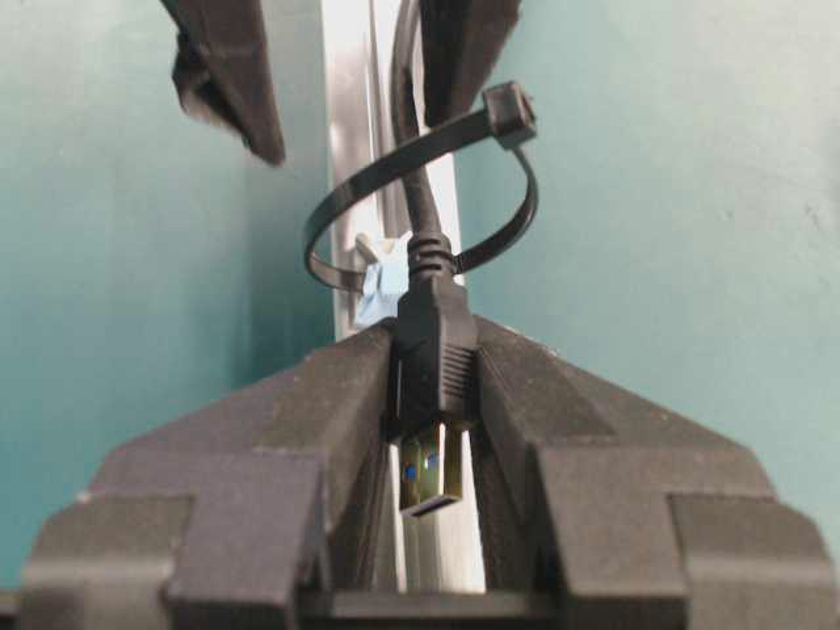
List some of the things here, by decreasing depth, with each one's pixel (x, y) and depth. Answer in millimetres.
- metal rail: [440, 550]; 170 mm
- black zip tie: [507, 116]; 118 mm

